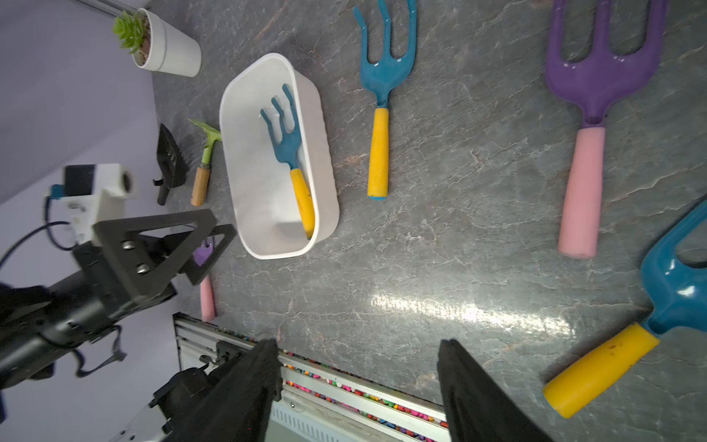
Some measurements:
1. Measure the sideways offset of the pink handle at (583,197) from the jaws. Report lengths in cm.
right: 18.9
2. how much further forward from fingertips to the pink handle at (583,197)
Report lengths in cm. Just the number.
13.0
3. Is the purple fork located on the left relative to the gripper in this image?
Nope
4. Would the jaws have to travel up or down in the wrist-cam image to be aimed directly at the purple fork?
up
5. how far forward must the claw go to be level with the purple fork
Report lengths in cm. Just the number.
16.9
